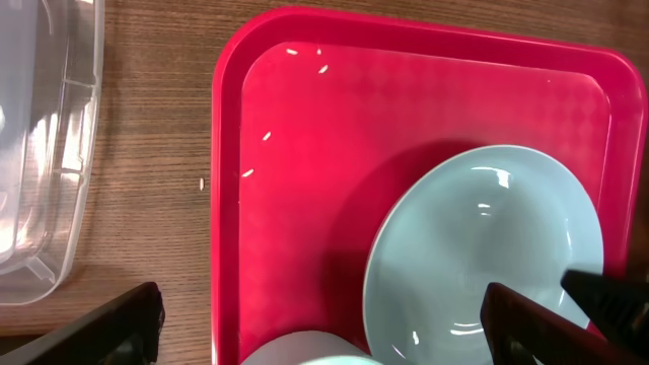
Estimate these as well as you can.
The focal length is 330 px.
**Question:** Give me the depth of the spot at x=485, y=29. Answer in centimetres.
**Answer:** 21.8 centimetres

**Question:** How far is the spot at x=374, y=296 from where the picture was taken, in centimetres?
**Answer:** 21.5 centimetres

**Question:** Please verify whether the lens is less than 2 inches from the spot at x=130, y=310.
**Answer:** no

